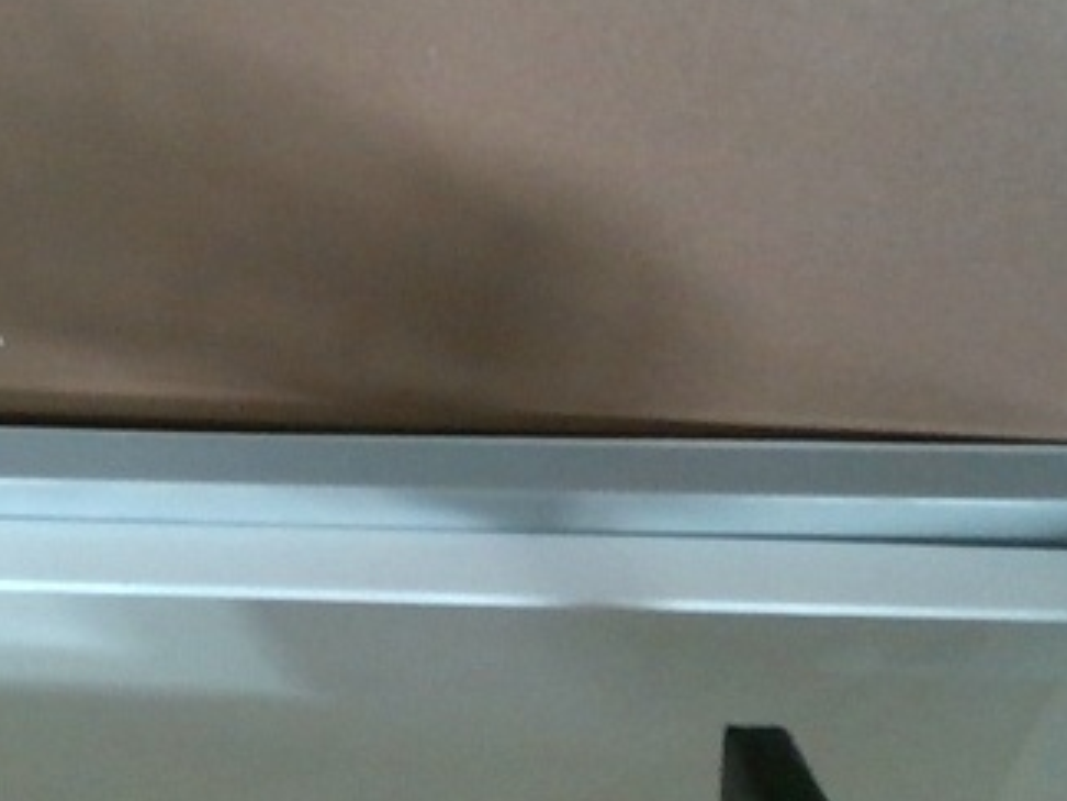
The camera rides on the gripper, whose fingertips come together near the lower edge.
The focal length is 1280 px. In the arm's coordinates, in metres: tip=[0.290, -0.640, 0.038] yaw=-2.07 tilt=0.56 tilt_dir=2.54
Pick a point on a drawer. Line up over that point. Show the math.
Drawer: at (350, 585)
Spot straight below the gripper: (364, 658)
Offset right in the image: about -0.001 m
Offset up in the image: about 0.017 m
Image right, in the arm's axes = (cos(yaw), sin(yaw)) = (cos(-2.07), sin(-2.07)) = (-0.479, -0.878)
Image up, in the arm's axes = (-sin(yaw), cos(yaw)) = (0.878, -0.479)
Move = offset right * image right + offset up * image up = -0.001 * (-0.479, -0.878) + 0.017 * (0.878, -0.479) = (0.015, -0.007) m
Target = tip + move = (0.290, -0.640) + (0.015, -0.007) = (0.305, -0.647) m
Distance to move = sqrt(0.015^2 + (-0.007)^2) = 0.017 m
Already lined up (within 0.02 m)? 0.017 < 0.02, so yes
